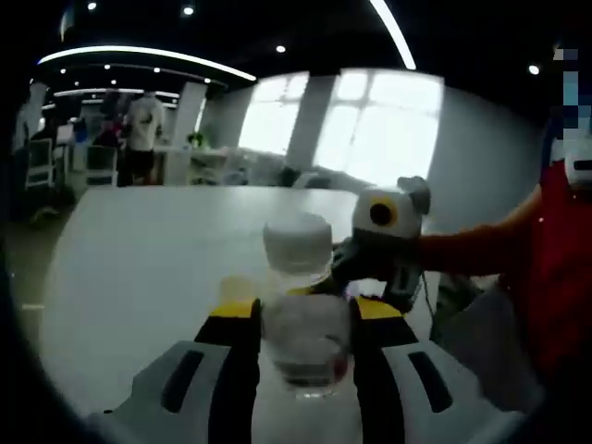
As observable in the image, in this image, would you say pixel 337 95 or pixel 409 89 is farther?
pixel 337 95

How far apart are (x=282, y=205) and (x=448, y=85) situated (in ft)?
8.821

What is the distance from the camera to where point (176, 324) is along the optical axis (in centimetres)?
22.8

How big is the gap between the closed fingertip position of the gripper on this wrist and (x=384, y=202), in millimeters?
116

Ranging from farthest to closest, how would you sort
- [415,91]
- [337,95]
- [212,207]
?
[337,95], [415,91], [212,207]

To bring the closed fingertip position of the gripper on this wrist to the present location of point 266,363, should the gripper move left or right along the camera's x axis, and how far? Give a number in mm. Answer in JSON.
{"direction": "left", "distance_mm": 51}

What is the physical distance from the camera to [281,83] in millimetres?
3465

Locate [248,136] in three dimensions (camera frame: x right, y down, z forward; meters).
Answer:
(-1.293, -1.869, 4.175)

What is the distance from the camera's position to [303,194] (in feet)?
4.747

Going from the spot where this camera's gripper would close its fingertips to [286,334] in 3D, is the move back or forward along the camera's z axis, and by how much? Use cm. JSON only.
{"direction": "back", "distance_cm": 3.4}

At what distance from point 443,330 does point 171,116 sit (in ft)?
20.596

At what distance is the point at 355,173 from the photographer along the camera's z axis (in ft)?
8.812

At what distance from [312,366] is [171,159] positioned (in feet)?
10.356

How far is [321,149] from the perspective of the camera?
302.5 cm

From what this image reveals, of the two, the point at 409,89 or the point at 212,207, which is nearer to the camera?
the point at 212,207

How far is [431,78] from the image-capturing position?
1738 millimetres

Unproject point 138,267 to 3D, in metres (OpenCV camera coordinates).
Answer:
(-0.354, 0.109, 0.297)

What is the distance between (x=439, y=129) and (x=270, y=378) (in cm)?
274.0

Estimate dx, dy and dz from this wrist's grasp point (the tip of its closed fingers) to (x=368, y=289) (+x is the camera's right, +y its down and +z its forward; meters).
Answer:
(0.174, 0.141, 0.352)

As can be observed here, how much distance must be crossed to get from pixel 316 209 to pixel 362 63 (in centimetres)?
282.2

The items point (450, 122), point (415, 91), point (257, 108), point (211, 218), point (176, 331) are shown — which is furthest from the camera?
point (257, 108)

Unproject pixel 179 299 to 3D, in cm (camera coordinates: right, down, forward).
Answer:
(-22.4, 14.8, 28.0)

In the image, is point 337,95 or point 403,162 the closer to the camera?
point 403,162

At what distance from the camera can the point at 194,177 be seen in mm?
2826

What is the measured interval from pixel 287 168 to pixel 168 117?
427.3 centimetres

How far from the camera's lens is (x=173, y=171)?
96.63 inches

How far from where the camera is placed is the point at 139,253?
334 mm
